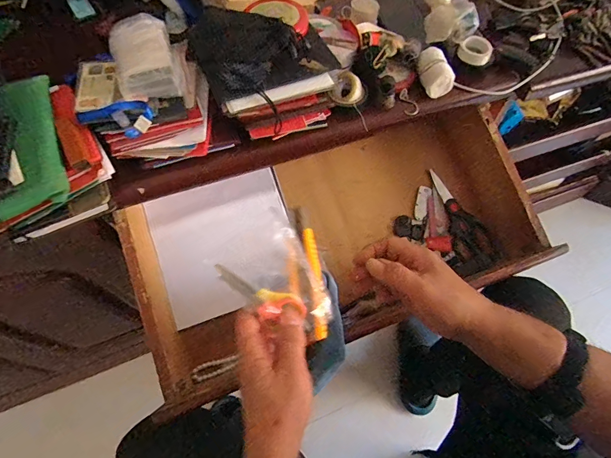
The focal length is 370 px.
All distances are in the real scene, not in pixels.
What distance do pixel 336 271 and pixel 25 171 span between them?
1.401 ft

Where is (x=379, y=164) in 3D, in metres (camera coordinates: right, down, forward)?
(0.142, -0.122, 0.698)

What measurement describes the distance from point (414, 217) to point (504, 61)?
28.7 centimetres

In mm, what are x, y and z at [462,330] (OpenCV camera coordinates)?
(162, 104, 370)

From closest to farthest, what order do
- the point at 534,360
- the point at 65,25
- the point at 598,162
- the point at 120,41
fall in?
1. the point at 534,360
2. the point at 120,41
3. the point at 65,25
4. the point at 598,162

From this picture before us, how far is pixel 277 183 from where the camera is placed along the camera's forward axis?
65.2 centimetres

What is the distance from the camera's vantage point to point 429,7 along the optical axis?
21.03 inches

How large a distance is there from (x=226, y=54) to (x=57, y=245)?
0.38m

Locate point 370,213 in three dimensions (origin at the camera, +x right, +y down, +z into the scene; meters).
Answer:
(0.118, -0.027, 0.658)

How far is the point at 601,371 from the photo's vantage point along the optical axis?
1.101ft

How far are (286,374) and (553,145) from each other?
3.300 ft

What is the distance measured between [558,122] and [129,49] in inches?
32.15

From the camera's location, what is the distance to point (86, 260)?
61.2 centimetres

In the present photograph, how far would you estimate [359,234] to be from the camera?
641mm

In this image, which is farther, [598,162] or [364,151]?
[598,162]

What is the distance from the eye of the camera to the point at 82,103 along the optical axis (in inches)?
17.34

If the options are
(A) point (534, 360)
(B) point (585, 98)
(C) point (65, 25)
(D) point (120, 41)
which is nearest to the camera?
(A) point (534, 360)

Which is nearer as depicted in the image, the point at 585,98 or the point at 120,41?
the point at 120,41

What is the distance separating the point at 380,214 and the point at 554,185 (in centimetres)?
85.6

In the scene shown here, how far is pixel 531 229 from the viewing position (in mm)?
580

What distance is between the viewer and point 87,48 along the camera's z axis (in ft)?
1.87

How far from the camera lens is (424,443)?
89.5cm

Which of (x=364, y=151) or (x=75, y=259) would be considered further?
(x=364, y=151)
